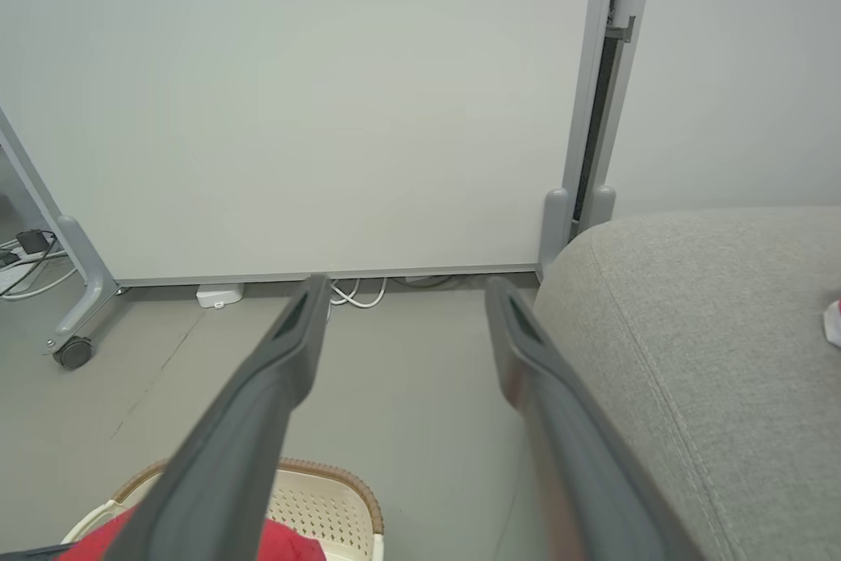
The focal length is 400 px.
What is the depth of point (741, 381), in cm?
22.9
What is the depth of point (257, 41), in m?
0.574
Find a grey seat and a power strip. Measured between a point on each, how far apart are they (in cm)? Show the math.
Grey seat: at (705, 319), depth ≈ 27.1 cm
Power strip: at (219, 294), depth ≈ 87.5 cm
Gap across the image ≈ 63.2 cm
Depth gap = 87.5 − 27.1 = 60.4 cm
Total distance = √(gap across the image² + depth gap²) = √(63.2² + 60.4²) = 87.4 cm
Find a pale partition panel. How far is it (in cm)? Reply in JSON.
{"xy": [284, 125], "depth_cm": 64.6}
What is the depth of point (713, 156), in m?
0.642
